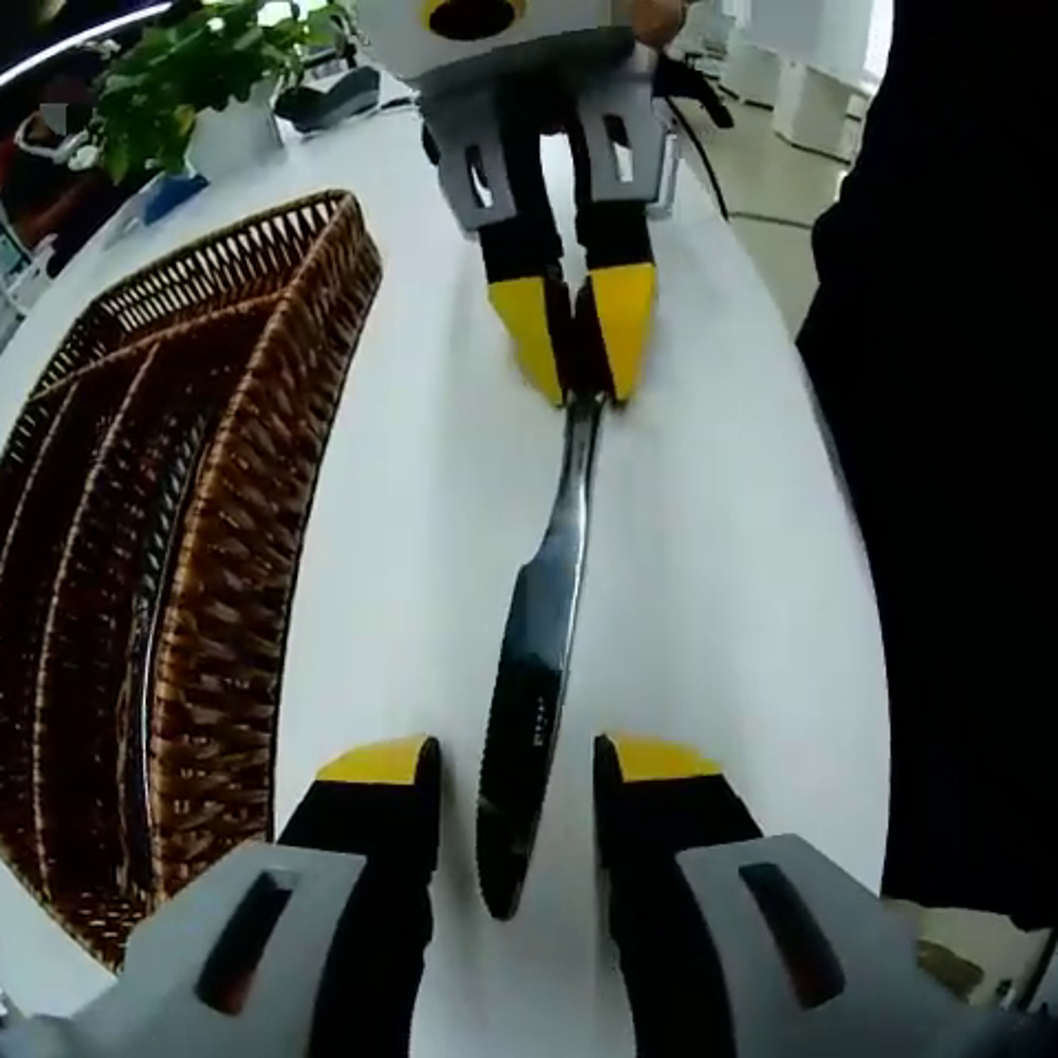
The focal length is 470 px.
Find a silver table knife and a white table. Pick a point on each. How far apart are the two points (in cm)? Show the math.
Silver table knife: at (538, 640), depth ~ 13.1 cm
White table: at (721, 574), depth ~ 13.2 cm
Offset in the image plane ~ 6.0 cm
Depth offset = 13.2 - 13.1 = 0.1 cm
Total distance = sqrt(offset in the image plane**2 + depth offset**2) = sqrt(6.0**2 + 0.1**2) = 6.0 cm
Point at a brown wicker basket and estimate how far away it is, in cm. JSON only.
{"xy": [225, 508], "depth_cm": 11.8}
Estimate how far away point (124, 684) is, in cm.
13.8
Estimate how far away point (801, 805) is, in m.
0.10
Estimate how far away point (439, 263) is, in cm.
21.3
